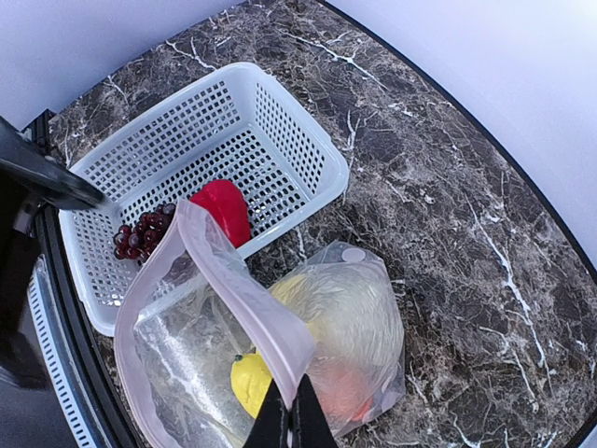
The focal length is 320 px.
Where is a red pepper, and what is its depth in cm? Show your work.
Pixel: (220, 198)
Endpoints: (205, 186), (249, 230)
Size in the image = sqrt((249 - 205)^2 + (230 - 186)^2) = 62 px
Actual size: about 7.8 cm
Distance from the camera = focal length * actual size / size in the image = 320 * 7.8 / 62 = 40.3 cm
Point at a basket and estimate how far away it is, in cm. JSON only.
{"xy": [235, 126], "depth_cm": 48.8}
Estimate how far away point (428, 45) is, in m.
0.480
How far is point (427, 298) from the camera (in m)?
0.381
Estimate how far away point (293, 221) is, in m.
0.326
